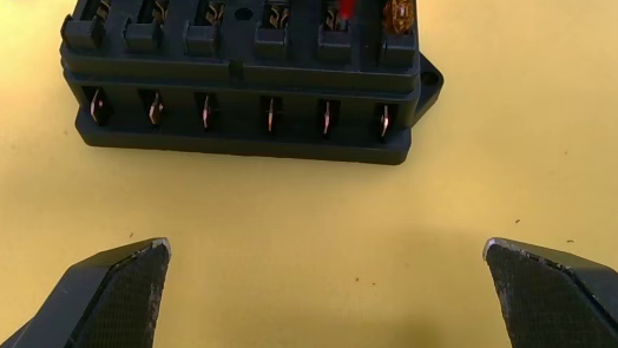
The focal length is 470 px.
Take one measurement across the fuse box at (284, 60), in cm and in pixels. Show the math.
Actual span ≈ 9.6 cm
Edge pixels: (62, 52), (433, 66)
Apparent span = √((433 - 62)² + (66 - 52)²) = 371 px
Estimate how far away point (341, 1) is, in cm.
10.7
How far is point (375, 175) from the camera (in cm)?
12.6
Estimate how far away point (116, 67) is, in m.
0.111
